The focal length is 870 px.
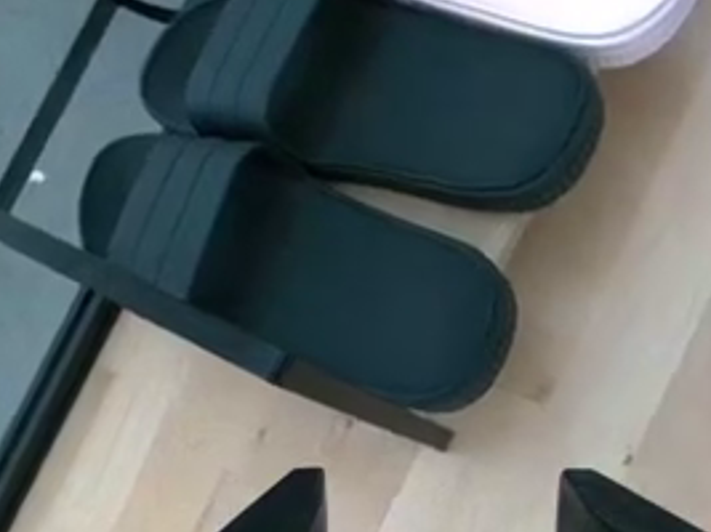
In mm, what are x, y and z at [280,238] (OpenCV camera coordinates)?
(-35, -12, 410)

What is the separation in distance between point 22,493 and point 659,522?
1.568ft

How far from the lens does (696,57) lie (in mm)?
423

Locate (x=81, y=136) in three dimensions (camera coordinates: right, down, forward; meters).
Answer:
(-0.541, -0.251, 1.732)

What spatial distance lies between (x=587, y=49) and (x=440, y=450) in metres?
0.19

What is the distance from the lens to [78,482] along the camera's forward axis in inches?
19.22

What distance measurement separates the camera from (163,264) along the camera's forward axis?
0.39 meters

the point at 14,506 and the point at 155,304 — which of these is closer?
the point at 155,304

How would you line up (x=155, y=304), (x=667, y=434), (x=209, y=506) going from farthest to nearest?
(x=209, y=506), (x=667, y=434), (x=155, y=304)

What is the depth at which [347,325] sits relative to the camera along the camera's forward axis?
0.38 metres

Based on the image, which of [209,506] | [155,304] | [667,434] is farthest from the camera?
[209,506]

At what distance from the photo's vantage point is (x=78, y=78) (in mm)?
1784

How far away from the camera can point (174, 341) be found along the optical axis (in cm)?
49.2

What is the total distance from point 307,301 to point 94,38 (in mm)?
1567

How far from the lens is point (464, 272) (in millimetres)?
368

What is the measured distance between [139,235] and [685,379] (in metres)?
0.26

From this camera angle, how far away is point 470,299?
36.2 cm

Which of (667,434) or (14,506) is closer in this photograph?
(667,434)

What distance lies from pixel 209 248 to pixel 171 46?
0.430ft

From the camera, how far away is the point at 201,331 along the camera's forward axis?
0.920 feet

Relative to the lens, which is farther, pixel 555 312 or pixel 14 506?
pixel 14 506

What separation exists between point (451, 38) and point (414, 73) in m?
0.02

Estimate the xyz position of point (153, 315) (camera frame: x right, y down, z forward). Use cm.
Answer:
(-6.8, 1.7, 28.9)
